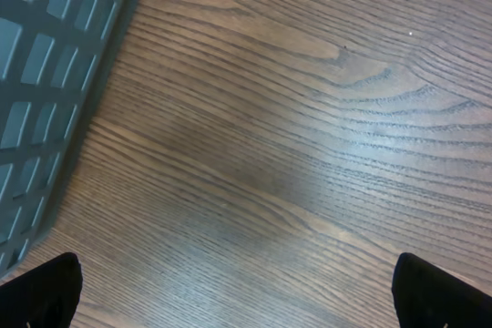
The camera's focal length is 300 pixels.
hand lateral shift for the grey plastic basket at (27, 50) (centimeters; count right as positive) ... -9.8
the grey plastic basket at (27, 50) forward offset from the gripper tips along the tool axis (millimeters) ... 80
